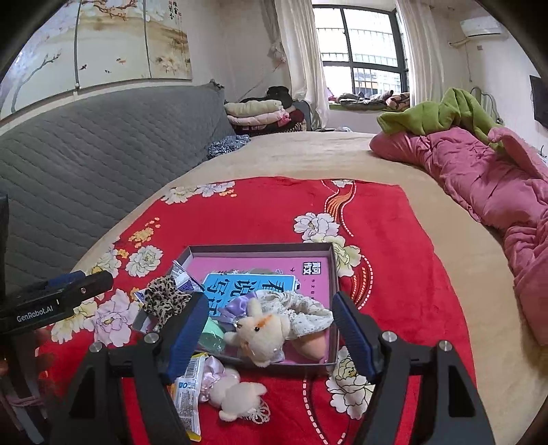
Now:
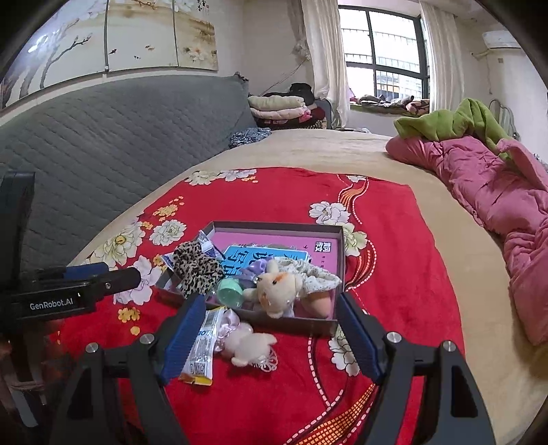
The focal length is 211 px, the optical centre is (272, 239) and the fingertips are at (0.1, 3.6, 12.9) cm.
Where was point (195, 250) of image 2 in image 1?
[168, 288]
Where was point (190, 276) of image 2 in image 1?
[164, 320]
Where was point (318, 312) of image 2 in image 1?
[311, 354]
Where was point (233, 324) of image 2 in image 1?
[217, 373]
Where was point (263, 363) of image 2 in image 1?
[254, 414]
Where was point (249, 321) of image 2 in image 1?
[235, 366]
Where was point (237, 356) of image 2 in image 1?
[225, 409]
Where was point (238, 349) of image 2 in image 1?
[225, 401]
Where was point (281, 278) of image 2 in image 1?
[264, 323]
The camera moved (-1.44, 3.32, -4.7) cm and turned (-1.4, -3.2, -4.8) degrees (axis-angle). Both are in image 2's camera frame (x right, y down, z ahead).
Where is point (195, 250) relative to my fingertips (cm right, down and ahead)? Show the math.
In image 1: (168, 288)
Lens distortion: too large to triangulate
Estimated depth ≈ 33.4 cm
Right of the camera ≈ -12.7 cm
Down from the camera ≈ 1.8 cm
From the fingertips = (right, down, depth) − fingertips = (-12.7, 1.8, 33.4) − (0.1, 3.6, 12.9) = (-12.8, -1.8, 20.5) cm
Would the fingertips close on that exact spot? no
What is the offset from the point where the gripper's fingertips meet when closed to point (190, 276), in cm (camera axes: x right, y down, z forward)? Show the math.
In image 1: (164, 320)
Lens distortion: too large to triangulate
Estimated depth ≈ 29.3 cm
Right of the camera ≈ -12.1 cm
Down from the camera ≈ 5.5 cm
From the fingertips = (right, down, depth) − fingertips = (-12.1, 5.5, 29.3) − (0.1, 3.6, 12.9) = (-12.2, 1.9, 16.4) cm
Would the fingertips close on that exact spot? no
